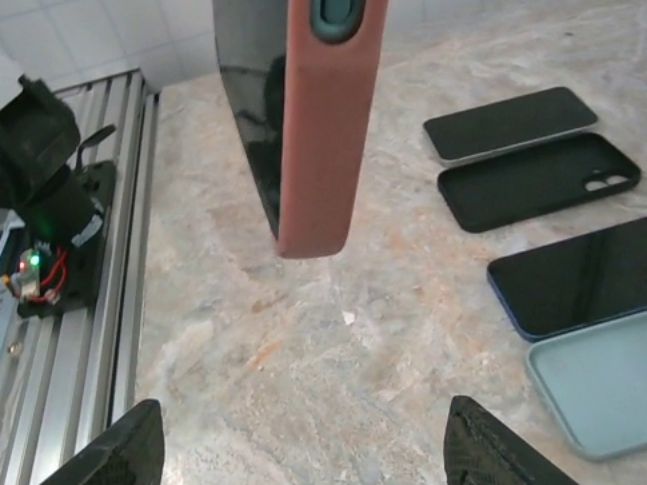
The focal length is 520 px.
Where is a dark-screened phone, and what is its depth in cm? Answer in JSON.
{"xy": [510, 122], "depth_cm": 48.6}
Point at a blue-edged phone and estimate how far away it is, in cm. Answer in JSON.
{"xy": [603, 269], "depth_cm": 36.0}
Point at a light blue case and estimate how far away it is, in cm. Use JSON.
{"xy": [635, 382], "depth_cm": 31.0}
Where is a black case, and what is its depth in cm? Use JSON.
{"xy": [536, 182], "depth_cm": 43.2}
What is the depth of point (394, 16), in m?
0.729
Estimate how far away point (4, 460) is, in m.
0.360
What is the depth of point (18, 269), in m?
0.477
